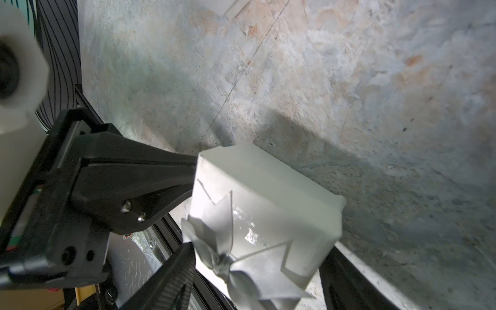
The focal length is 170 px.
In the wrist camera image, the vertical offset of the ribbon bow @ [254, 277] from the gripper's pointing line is 2 mm down.
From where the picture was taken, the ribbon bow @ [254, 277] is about 87 mm away.
